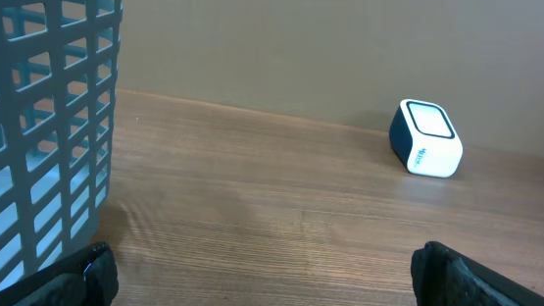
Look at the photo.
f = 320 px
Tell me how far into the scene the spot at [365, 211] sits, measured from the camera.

The depth is 41.8 centimeters.

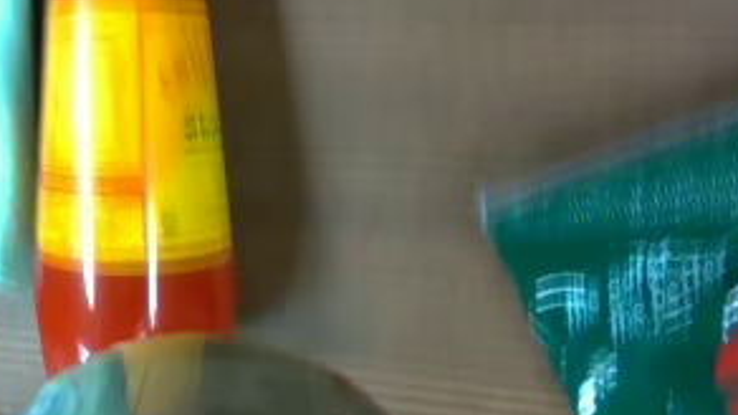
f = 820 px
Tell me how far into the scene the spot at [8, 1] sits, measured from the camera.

The depth is 23.7 centimeters.

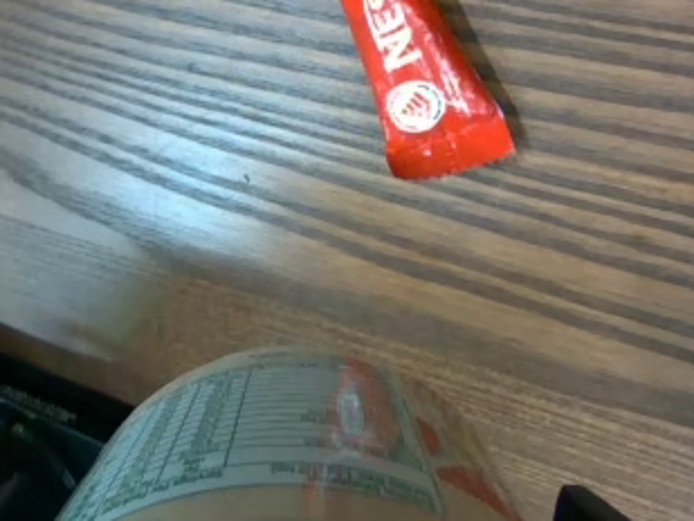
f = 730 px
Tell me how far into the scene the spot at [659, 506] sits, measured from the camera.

The depth is 23.9 centimeters.

